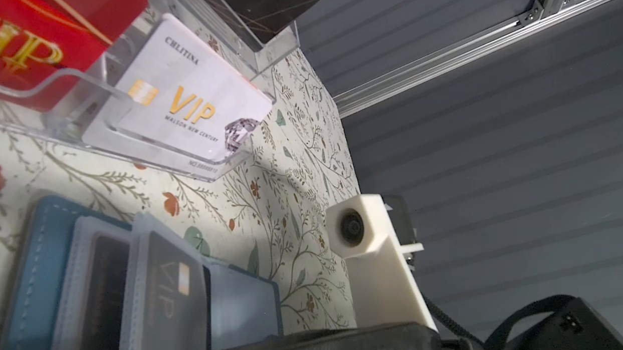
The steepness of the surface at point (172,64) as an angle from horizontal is 64 deg.
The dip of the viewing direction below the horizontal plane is 15 deg.
